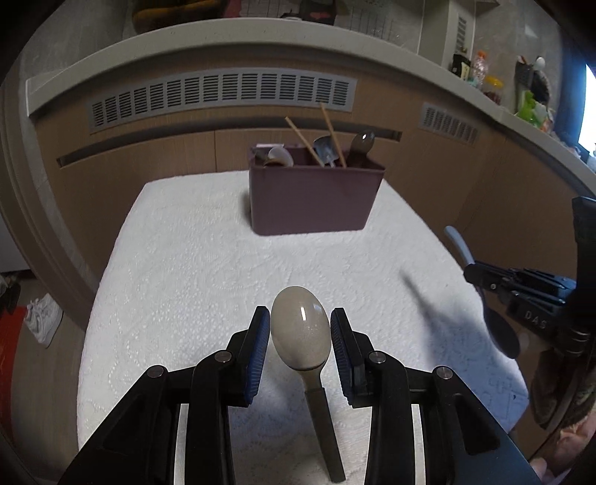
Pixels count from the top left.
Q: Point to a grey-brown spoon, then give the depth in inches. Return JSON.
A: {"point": [301, 336], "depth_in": 4}
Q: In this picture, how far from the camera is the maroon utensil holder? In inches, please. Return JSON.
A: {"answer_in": 12}
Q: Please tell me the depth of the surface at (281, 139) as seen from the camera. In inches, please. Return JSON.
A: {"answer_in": 18}
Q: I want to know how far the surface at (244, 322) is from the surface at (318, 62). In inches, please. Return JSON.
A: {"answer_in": 18}
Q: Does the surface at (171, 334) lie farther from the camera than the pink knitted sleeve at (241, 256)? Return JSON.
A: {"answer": null}
